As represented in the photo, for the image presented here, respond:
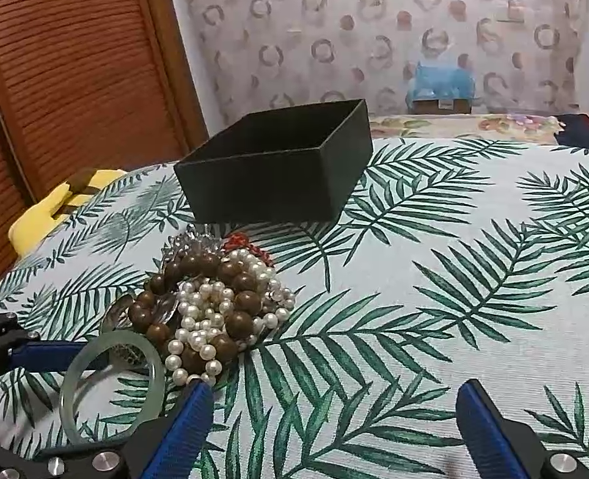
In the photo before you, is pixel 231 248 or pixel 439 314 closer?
pixel 439 314

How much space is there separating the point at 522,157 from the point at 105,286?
0.37m

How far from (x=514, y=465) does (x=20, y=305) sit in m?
0.41

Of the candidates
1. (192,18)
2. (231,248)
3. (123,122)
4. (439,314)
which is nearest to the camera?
(439,314)

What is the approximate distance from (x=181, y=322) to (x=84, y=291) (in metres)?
0.15

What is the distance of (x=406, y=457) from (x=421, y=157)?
27.0cm

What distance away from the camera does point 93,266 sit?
31.7 centimetres

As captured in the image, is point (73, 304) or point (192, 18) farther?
point (192, 18)

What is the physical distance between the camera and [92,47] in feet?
3.26

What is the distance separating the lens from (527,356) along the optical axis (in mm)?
136

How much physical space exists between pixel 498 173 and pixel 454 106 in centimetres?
172.1

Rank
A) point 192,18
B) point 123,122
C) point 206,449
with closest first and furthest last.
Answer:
point 206,449, point 123,122, point 192,18

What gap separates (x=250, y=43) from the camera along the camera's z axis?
2.09 meters

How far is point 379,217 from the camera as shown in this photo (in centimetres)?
25.6

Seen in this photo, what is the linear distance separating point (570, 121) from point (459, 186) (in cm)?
128.2

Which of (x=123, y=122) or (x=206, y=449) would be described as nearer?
(x=206, y=449)

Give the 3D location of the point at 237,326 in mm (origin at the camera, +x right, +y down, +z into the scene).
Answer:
(-27, 41, 175)

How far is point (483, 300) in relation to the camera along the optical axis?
170 millimetres

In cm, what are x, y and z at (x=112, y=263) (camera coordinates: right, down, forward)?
(-16.3, 1.7, 30.9)

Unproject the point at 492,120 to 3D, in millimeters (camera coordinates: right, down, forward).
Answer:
(705, -459, 1199)

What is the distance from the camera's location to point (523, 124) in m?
1.14

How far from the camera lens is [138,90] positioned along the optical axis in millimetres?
1221

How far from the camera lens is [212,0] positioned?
6.496 ft
